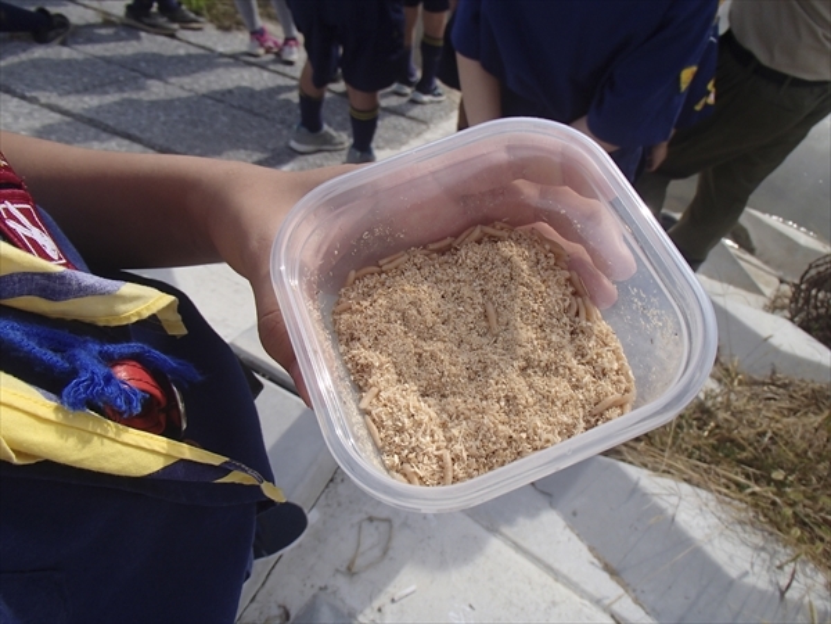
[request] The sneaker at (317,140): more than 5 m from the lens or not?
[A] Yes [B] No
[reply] B
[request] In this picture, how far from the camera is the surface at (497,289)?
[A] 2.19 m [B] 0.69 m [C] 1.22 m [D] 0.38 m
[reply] C
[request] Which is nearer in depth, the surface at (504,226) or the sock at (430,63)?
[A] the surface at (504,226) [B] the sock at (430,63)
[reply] A
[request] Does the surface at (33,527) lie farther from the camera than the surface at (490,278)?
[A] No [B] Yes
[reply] A
